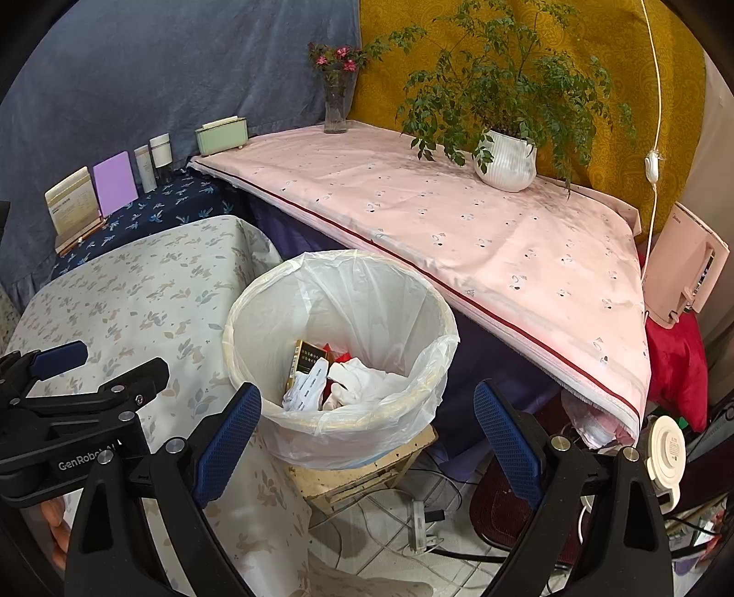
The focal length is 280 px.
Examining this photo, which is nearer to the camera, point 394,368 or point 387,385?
point 387,385

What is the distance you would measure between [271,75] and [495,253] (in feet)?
3.749

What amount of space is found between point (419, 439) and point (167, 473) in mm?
462

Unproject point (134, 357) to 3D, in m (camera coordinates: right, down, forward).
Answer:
(-0.280, 0.059, 0.249)

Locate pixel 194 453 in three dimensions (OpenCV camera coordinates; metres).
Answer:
(-0.049, 0.041, 0.061)

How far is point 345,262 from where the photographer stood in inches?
15.21

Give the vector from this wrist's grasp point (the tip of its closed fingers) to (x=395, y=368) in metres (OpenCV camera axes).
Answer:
(0.040, 0.056, 0.309)

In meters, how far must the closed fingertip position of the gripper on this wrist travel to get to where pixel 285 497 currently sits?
0.179

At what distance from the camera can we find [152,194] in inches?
29.67

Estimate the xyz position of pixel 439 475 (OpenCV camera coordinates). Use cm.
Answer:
(23.4, 55.8, 81.5)

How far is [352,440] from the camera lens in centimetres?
22.6

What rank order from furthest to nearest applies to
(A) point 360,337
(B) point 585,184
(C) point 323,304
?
(B) point 585,184 > (A) point 360,337 > (C) point 323,304

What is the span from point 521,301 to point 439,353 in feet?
0.411

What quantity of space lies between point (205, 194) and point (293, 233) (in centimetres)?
31.8

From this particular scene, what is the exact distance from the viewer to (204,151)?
76.4cm

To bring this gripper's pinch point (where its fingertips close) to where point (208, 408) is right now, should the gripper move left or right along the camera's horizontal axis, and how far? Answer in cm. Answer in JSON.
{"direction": "left", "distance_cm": 14.8}

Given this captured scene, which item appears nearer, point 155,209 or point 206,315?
point 206,315

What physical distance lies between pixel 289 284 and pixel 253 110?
3.339 feet

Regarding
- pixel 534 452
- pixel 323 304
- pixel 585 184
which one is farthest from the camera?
pixel 585 184

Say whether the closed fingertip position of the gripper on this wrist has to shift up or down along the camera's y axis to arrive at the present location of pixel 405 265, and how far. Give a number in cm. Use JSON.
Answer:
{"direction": "up", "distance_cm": 9.2}

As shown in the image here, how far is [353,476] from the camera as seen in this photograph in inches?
15.54

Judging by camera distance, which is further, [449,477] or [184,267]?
[449,477]

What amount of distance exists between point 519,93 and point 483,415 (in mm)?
585

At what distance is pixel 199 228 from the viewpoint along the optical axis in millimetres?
470

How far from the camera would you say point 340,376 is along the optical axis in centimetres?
38.3

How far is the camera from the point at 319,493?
37.5cm

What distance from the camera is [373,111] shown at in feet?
3.300
